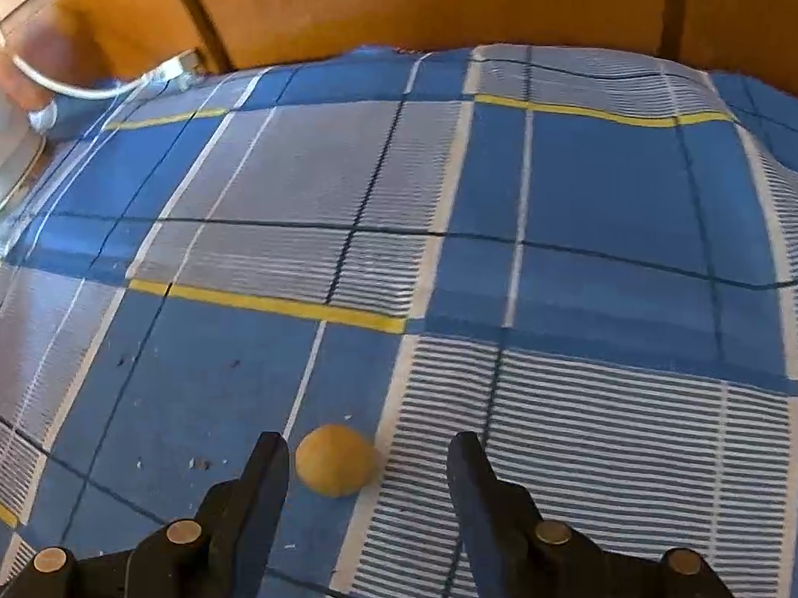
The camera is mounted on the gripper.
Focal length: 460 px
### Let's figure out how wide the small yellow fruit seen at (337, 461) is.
Around 1.0 inches.

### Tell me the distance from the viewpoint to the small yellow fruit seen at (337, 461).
Around 5.9 inches.

